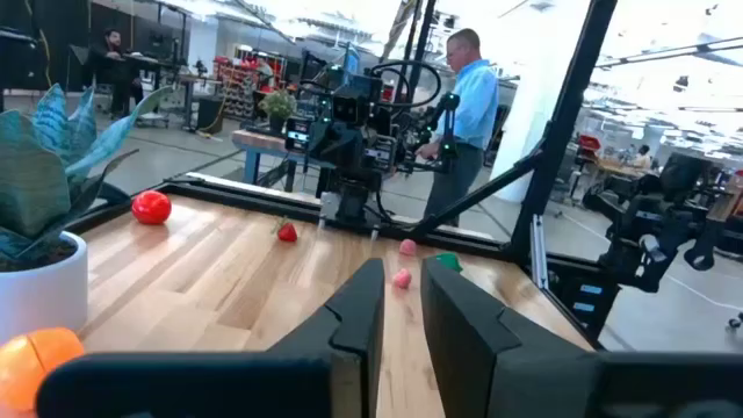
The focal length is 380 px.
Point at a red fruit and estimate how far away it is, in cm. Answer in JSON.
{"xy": [151, 204], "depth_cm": 57.1}
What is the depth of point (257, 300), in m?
0.446
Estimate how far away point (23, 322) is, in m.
0.294
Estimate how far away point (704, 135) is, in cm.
335.1
